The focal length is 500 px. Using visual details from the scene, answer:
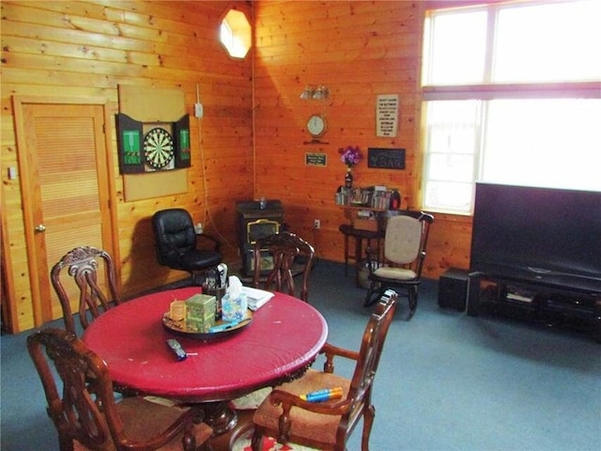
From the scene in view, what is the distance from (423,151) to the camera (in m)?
5.31

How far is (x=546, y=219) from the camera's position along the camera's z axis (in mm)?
4293

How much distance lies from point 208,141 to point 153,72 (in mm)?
1012

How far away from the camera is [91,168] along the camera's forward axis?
4.65 metres

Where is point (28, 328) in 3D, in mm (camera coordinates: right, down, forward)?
(-2341, 886, 4289)

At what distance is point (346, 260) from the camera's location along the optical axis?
5.79 meters

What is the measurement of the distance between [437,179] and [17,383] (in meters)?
4.20

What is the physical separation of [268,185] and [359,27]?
7.38 feet

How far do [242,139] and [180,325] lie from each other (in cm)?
423

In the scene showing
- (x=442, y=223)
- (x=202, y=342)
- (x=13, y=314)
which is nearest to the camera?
(x=202, y=342)

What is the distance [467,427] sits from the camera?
2957 mm

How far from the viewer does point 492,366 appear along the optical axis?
368cm

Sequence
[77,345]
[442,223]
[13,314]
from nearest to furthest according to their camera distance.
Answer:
1. [77,345]
2. [13,314]
3. [442,223]

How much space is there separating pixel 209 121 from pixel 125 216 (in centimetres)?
154

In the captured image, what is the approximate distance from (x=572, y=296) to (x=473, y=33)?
2.64 meters

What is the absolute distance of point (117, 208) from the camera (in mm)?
4945

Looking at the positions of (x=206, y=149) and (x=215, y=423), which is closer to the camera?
(x=215, y=423)

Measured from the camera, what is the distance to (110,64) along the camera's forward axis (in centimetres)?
470

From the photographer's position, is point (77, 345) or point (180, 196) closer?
point (77, 345)

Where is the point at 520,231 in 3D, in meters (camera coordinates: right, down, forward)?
(1.95, 0.05, 4.42)

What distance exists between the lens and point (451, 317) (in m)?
4.61

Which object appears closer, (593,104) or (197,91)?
(593,104)

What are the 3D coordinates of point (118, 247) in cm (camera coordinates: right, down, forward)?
(-182, 22, 500)
